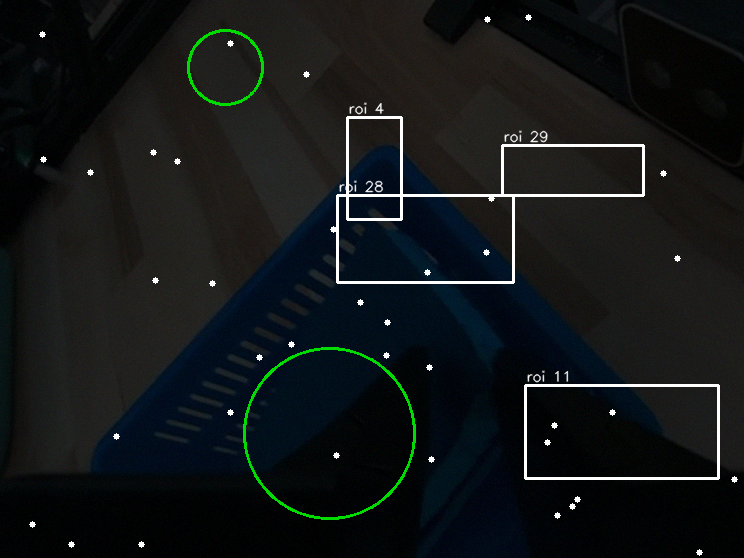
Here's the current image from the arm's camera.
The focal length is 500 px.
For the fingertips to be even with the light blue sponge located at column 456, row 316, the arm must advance 0.7 cm.
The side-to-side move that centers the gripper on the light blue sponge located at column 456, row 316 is 0.2 cm left.
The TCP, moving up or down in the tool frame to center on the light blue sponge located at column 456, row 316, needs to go 1.0 cm up.
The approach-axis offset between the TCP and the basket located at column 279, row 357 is 6.4 cm.
